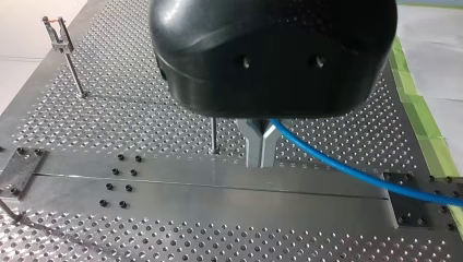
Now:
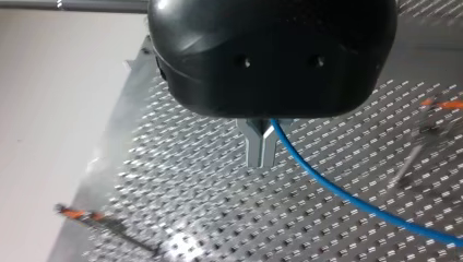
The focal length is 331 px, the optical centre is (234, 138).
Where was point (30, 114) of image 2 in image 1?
out of view
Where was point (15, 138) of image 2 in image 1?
out of view
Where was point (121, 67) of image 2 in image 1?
out of view
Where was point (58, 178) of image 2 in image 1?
out of view
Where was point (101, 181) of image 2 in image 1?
out of view
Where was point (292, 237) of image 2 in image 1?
out of view
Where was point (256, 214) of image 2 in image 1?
out of view
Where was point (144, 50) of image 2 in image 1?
out of view
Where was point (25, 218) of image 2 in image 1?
out of view
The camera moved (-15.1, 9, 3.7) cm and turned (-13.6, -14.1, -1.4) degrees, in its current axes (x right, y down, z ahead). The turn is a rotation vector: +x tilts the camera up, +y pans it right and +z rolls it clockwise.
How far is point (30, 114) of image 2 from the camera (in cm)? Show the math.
In image 1: out of view, so can't triangulate
Depth ≈ 57.0 cm
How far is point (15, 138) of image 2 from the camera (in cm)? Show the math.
In image 1: out of view, so can't triangulate
Depth ≈ 54.7 cm
